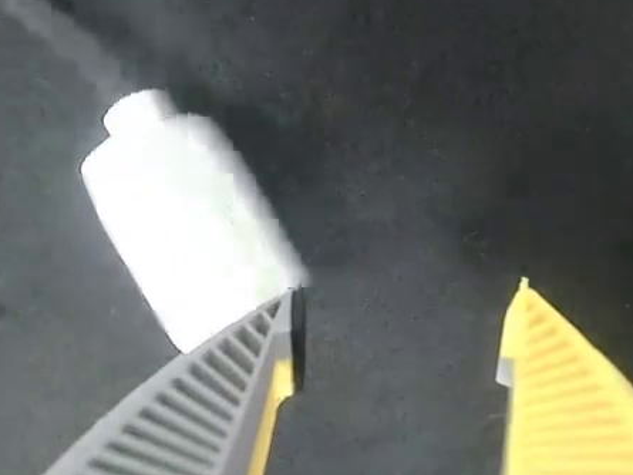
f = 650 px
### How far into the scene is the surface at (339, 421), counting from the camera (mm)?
179 millimeters

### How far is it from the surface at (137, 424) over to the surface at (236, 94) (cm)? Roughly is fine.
9 centimeters

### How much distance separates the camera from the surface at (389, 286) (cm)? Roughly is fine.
17 centimeters

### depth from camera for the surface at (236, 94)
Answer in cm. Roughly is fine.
16 centimeters

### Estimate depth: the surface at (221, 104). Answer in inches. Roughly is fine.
6 inches

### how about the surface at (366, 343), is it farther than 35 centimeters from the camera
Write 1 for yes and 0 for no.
0

